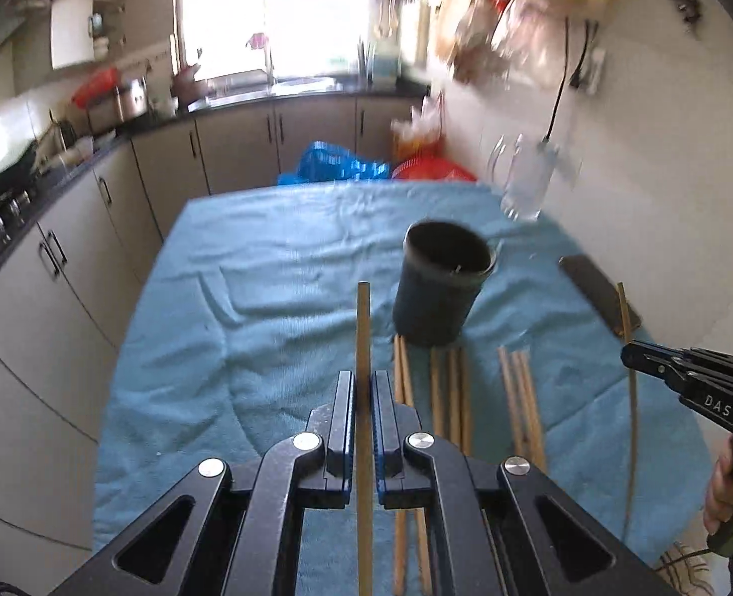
### Depth of the towel at pixel 266,287 from the viewer (centimetres)?
35.5

### Depth of the holder at pixel 439,287 from the viewer (centimetres)?
24.8

### Depth of the spot at 134,441 from the viewer (centimetres)?
20.1

